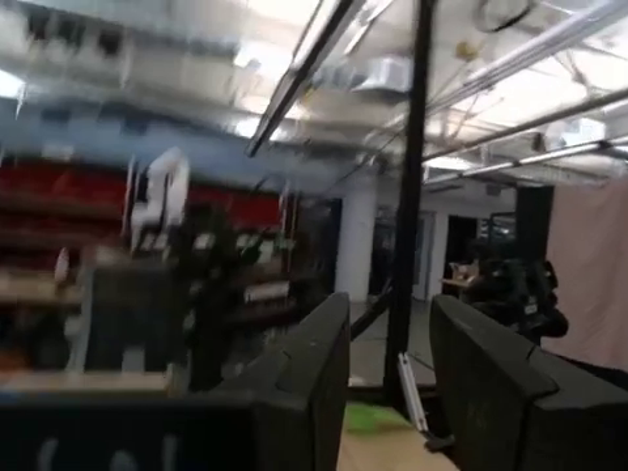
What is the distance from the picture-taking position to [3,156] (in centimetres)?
471.4

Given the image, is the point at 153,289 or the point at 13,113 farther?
the point at 13,113

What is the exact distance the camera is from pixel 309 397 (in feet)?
0.20

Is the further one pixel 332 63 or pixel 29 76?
pixel 29 76

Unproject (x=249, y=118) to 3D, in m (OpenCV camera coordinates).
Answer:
(-0.758, -1.401, 5.175)

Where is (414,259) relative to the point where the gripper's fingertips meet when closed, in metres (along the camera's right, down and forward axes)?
(0.181, 0.028, 0.726)

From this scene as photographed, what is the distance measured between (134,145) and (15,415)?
17.998 ft

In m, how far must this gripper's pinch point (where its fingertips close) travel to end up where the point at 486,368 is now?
0.04

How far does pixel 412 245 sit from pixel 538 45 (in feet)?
10.57

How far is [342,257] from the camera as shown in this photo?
582.2 cm

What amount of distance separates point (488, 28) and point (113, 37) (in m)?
3.34

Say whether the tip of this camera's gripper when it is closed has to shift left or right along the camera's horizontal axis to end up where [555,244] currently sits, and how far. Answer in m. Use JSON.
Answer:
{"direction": "right", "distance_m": 1.669}

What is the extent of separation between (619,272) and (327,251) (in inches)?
149.03

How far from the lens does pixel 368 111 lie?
203.25 inches

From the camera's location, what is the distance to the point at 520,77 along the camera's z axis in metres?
3.98

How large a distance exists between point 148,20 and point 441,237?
4.08 meters

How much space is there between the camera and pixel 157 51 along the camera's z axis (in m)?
4.21

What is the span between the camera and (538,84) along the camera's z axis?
403.7cm

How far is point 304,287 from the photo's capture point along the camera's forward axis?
36.61 inches

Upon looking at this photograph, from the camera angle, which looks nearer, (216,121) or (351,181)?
(216,121)

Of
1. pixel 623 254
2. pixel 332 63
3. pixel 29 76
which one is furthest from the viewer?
pixel 29 76

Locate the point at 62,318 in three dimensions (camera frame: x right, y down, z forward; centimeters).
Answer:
(-164.6, 54.8, 293.3)

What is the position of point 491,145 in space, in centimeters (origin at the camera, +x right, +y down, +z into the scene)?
(231.0, -116.7, 531.2)

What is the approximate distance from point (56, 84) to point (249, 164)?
85.32 inches

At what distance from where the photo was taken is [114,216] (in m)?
4.81

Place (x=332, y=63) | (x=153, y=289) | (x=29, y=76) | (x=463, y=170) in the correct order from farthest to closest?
1. (x=463, y=170)
2. (x=29, y=76)
3. (x=332, y=63)
4. (x=153, y=289)

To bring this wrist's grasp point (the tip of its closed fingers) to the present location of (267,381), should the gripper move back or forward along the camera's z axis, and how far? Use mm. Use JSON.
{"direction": "back", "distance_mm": 46}
